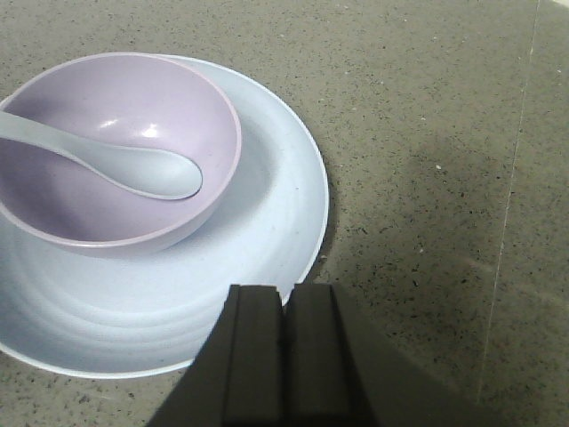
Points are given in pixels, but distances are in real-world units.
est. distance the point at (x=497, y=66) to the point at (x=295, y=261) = 11.7 inches.
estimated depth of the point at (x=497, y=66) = 16.3 inches.
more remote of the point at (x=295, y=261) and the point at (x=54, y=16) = The point at (x=54, y=16).
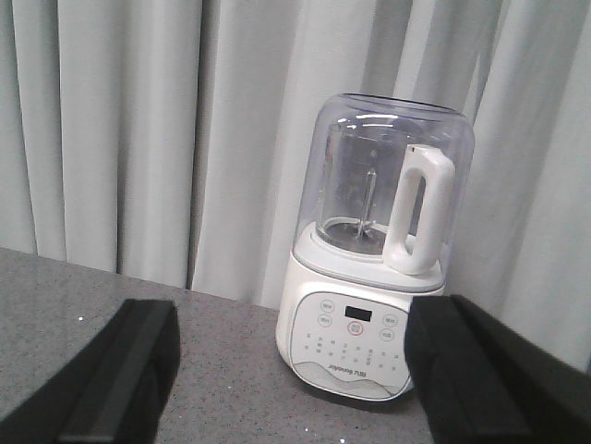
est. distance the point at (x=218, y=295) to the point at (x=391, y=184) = 14.9 inches.
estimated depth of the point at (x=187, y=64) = 26.9 inches.
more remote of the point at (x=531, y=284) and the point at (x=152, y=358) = The point at (x=531, y=284).
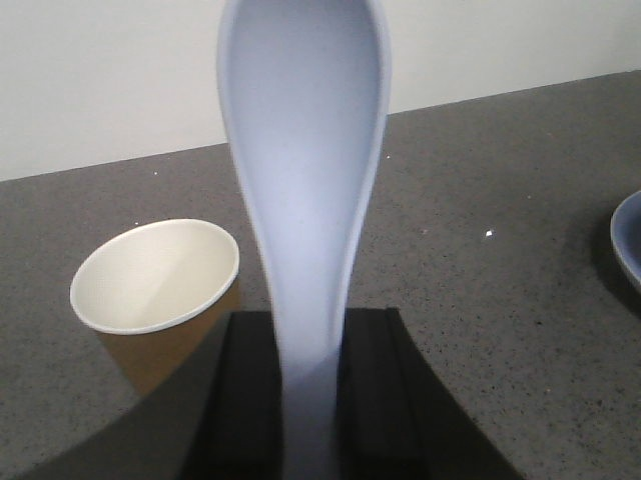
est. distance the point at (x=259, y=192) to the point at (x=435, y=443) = 2.3 inches.
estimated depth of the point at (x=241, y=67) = 4.1 inches.
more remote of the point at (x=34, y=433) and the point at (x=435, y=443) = The point at (x=34, y=433).
